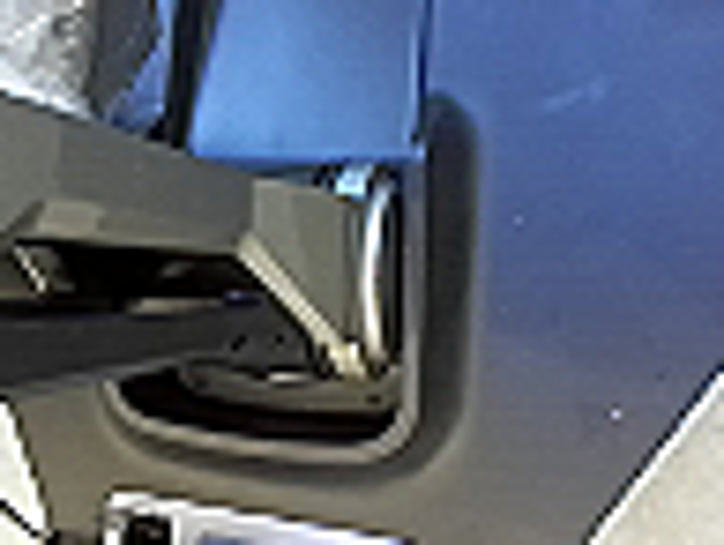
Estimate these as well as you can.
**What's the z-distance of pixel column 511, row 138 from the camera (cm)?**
38.5 centimetres.

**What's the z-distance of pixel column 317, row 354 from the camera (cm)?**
33.9 centimetres.

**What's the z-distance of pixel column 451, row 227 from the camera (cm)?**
38.6 centimetres.

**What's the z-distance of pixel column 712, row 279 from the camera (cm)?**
35.4 centimetres.

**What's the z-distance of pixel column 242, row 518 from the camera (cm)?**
44.7 centimetres.

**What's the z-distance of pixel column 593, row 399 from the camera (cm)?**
36.6 centimetres.

